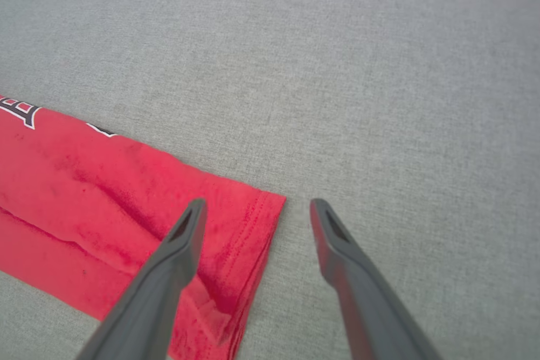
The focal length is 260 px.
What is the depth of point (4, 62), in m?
0.293
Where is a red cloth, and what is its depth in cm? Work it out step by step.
Position in the image: (66, 206)
Opposite edges: (41, 289), (103, 131)
Apparent size = sqrt((103 - 41)**2 + (289 - 131)**2) = 170 px
Physical size ~ 13.1 cm
Distance = focal length * physical size / apparent size = 260 * 13.1 / 170 = 20.0 cm
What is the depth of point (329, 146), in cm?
19.3
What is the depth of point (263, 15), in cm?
25.0
